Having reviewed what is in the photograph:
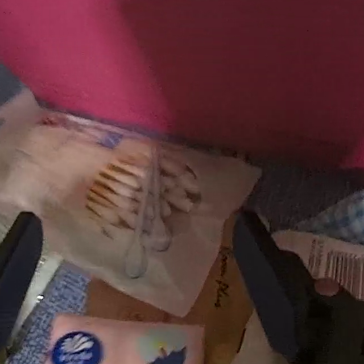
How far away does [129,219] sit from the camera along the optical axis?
139 mm

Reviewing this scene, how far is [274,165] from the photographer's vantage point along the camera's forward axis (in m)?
0.156

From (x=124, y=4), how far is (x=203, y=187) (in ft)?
0.280

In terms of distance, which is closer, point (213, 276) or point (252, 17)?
point (252, 17)

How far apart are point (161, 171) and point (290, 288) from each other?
0.290ft

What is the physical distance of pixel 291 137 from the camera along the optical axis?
12.5 cm

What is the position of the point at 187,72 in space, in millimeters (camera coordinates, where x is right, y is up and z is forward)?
(2, 36, 110)

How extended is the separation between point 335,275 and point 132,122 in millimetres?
120

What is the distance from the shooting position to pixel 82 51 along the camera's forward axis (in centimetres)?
12.2

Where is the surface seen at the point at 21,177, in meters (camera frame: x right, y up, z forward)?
(-0.079, 0.001, 0.160)

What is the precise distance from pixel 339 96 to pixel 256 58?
2.7 cm

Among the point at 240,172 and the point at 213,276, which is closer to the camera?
the point at 213,276

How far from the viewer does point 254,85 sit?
0.103 metres

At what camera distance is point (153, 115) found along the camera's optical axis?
6.09 inches

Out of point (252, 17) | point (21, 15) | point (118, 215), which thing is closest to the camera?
point (252, 17)

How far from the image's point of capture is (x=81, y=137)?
174mm

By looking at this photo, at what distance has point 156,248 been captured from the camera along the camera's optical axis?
136mm

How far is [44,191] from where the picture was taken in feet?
0.498

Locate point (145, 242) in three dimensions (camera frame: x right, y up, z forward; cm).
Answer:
(-1.4, -2.4, 13.6)

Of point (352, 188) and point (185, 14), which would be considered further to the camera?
point (352, 188)

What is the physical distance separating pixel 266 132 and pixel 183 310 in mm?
73

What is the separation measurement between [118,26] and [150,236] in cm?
8.0

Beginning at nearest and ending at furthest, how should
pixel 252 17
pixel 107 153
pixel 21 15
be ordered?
pixel 252 17 → pixel 21 15 → pixel 107 153
